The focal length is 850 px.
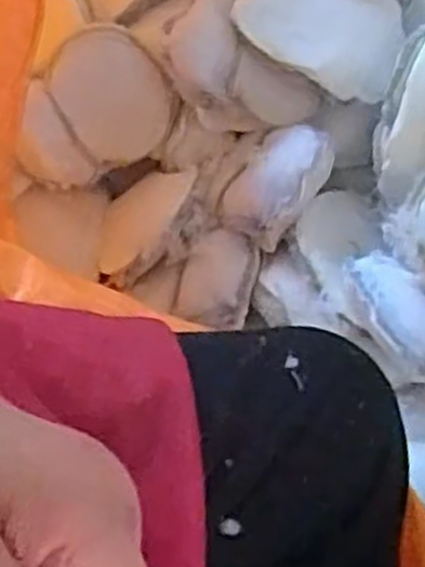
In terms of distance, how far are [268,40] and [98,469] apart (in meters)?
0.59

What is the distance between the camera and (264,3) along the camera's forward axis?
791 millimetres

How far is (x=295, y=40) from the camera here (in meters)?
0.79

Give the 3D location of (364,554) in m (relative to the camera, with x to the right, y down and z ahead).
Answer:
(0.092, 0.162, 0.549)

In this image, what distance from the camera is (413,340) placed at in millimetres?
706

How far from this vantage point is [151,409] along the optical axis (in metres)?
0.48

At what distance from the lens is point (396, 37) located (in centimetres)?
78.2

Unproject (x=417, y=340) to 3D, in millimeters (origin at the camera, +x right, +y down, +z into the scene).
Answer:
(166, 44, 707)

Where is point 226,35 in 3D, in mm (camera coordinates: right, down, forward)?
(14, -241, 801)

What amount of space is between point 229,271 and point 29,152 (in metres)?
0.24

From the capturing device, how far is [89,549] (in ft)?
0.88

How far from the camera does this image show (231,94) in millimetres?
816

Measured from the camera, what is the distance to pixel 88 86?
855 millimetres

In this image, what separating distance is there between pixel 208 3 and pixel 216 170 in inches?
6.61

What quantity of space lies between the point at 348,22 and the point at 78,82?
28.1cm

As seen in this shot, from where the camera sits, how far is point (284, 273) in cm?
79.9
